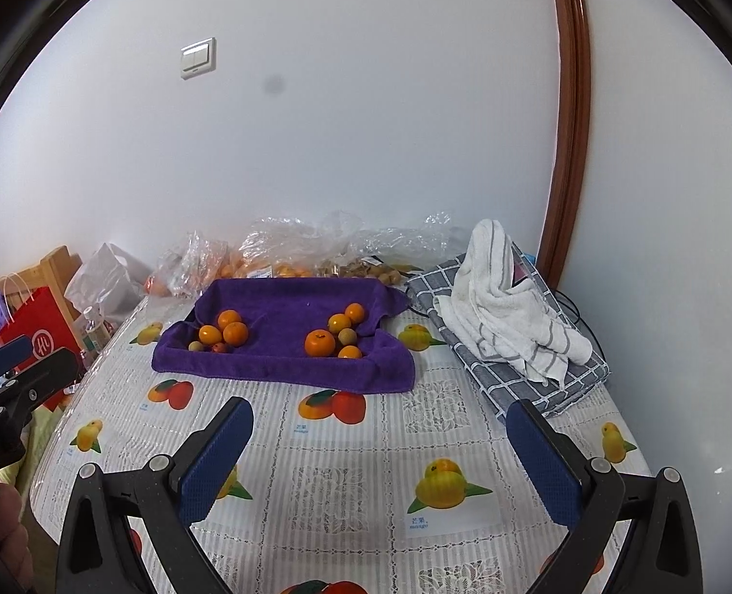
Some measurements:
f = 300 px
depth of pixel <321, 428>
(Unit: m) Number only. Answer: 0.322
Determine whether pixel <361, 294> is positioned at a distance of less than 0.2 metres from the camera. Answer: No
